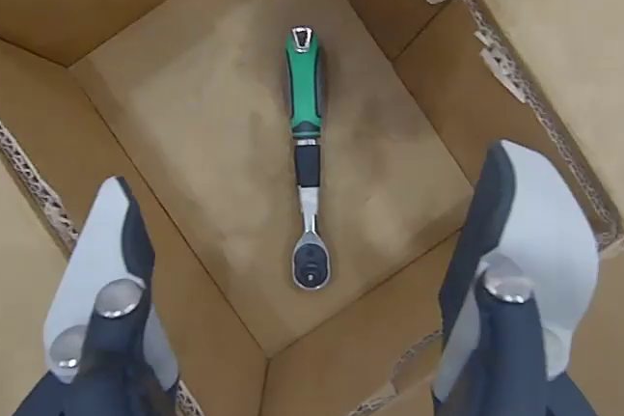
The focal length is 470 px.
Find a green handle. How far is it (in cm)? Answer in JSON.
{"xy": [304, 54], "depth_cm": 34.5}
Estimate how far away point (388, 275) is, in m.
0.382
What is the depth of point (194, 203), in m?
0.376
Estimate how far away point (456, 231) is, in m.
0.383
